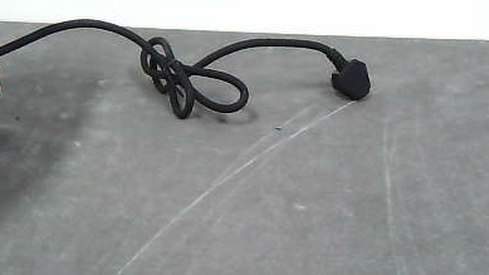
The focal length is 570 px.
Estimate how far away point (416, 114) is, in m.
0.512
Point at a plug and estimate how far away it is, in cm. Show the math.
Position in the image: (353, 83)
Edge pixels: (341, 92), (367, 67)
Apparent size = √((367 - 341)² + (92 - 67)²) = 36 px
Real size ≈ 3.3 cm
Distance from the camera = focal length × real size / apparent size = 570 × 3.3 / 36 = 52.2 cm
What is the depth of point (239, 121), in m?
0.489
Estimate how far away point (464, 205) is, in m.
0.389
